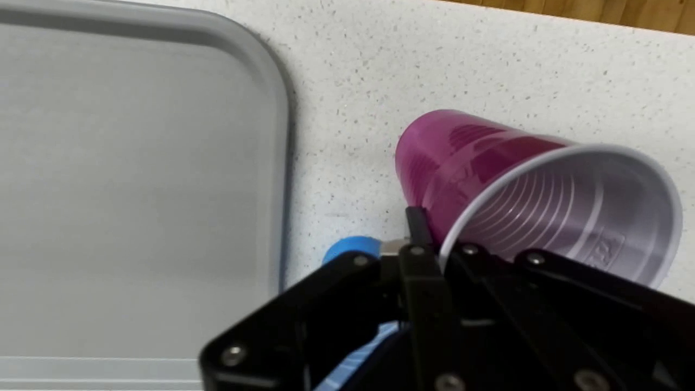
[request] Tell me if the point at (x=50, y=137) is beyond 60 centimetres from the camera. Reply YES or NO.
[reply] NO
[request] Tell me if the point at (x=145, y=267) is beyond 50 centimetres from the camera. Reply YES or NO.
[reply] NO
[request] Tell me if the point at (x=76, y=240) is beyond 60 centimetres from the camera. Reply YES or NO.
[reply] NO
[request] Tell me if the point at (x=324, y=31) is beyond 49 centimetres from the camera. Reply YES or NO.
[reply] NO
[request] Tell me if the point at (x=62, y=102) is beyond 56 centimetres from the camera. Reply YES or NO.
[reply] NO
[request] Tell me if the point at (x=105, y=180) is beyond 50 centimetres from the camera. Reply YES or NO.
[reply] NO
